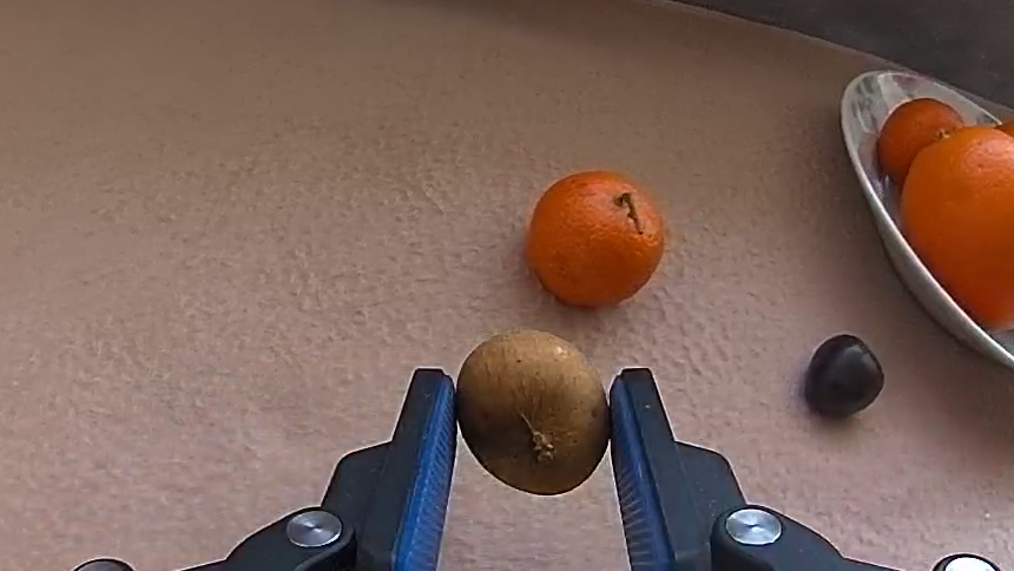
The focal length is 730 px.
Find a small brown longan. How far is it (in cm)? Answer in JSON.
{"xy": [533, 411], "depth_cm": 11.4}
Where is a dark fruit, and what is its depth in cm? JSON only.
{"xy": [842, 374], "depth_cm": 19.4}
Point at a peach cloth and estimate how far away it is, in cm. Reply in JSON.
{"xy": [77, 188], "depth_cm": 16.7}
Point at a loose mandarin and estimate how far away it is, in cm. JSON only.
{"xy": [593, 236], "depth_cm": 18.3}
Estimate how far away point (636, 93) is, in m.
0.27
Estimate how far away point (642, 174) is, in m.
0.24
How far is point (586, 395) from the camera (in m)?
0.12
